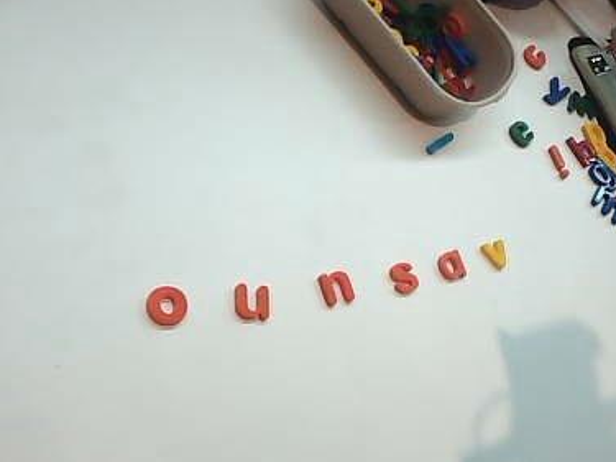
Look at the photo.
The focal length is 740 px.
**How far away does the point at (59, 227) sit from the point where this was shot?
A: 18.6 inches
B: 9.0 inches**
A

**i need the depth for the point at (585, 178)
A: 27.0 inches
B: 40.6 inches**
A

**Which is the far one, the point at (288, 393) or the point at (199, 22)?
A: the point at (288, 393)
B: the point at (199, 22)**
B

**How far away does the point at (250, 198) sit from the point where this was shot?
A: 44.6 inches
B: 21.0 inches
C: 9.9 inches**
B

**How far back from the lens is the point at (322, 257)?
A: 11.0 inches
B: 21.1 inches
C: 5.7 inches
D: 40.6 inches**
B

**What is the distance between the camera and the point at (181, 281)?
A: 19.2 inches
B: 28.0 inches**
A

